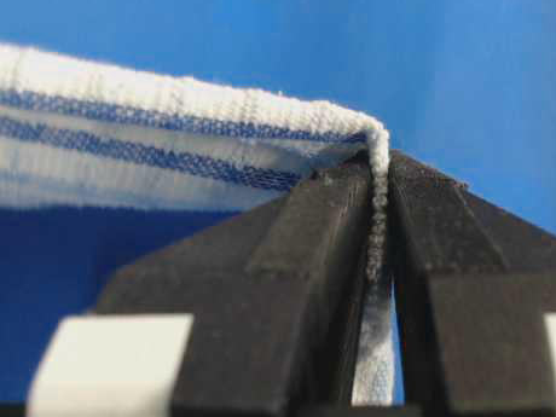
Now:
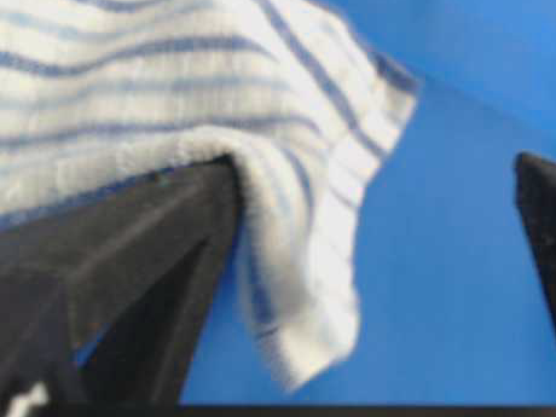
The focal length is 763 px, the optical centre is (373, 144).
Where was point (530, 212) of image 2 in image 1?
on the gripper
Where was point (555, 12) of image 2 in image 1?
[532, 161]
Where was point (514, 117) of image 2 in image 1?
hidden
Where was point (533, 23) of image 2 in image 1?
[511, 177]
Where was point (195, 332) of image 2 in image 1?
on the gripper
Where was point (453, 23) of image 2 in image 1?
hidden
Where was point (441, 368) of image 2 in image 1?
out of view
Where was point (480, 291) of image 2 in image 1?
out of view
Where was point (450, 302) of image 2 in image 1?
out of view
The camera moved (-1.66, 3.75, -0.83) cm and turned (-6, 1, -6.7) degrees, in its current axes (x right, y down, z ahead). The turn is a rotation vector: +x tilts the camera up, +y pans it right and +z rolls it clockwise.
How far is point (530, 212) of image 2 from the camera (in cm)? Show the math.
Same point in image 1: it moves with the camera, so can't triangulate
Depth: about 15.2 cm
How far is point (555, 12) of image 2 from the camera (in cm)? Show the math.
Same point in image 1: (532, 161)
Lens distortion: small
Corrected for the turn = (532, 161) rotated by (6, -1, 6.7) degrees = (520, 99)
Parallax in y = 99 - 12 = 87 px
Pixels from centre = 99 - 144 = -45 px
Depth = (focal length * move down - pixels from centre * move ahead) / parallax = (763 * 3.75 - (-45) * (-0.83)) / 87 = (2861.25 - 37.35) / 87 = 2823.9 / 87 = 32.5 cm
